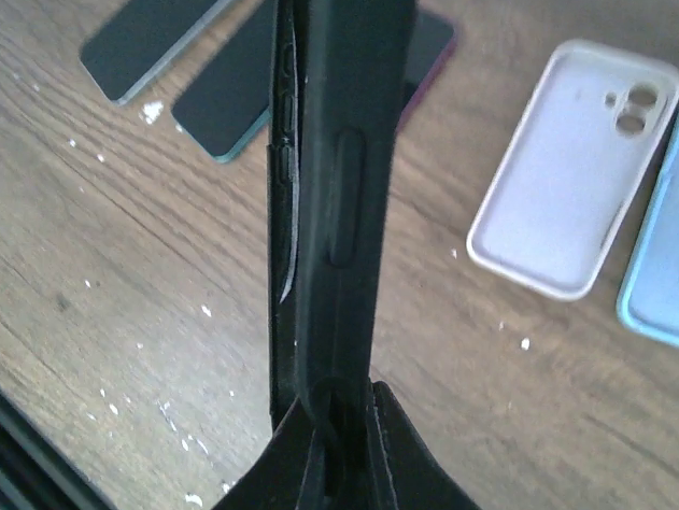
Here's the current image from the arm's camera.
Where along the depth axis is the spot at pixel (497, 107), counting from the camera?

27.8 cm

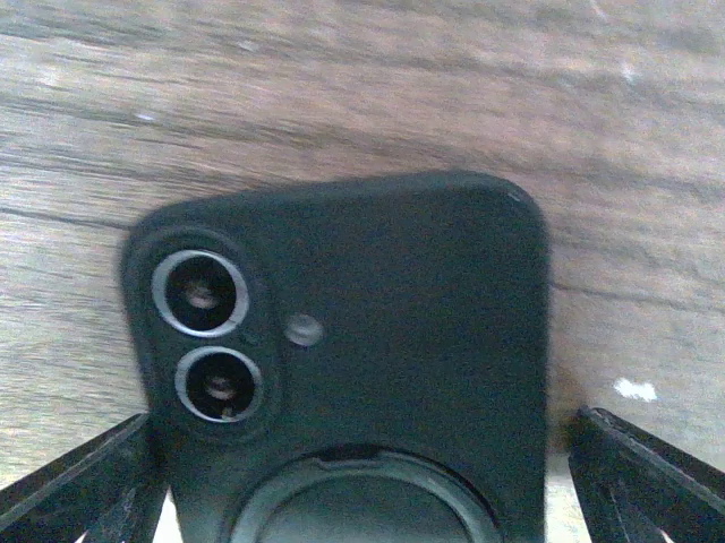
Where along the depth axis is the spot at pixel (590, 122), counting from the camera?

7.9 cm

